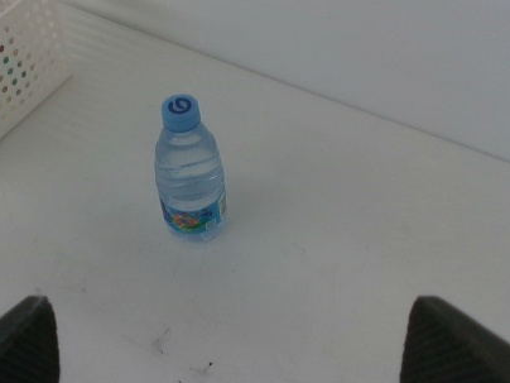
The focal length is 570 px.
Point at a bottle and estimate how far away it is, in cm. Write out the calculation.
Location: (189, 175)
Edge pixels: (156, 172), (221, 164)
Size in the image = sqrt((221 - 156)**2 + (172 - 164)**2) = 65 px
Actual size ~ 5.9 cm
Distance = focal length * actual size / size in the image = 570 * 5.9 / 65 = 51.7 cm
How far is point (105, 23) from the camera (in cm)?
81.9
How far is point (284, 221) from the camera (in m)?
0.604
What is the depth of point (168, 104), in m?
0.466
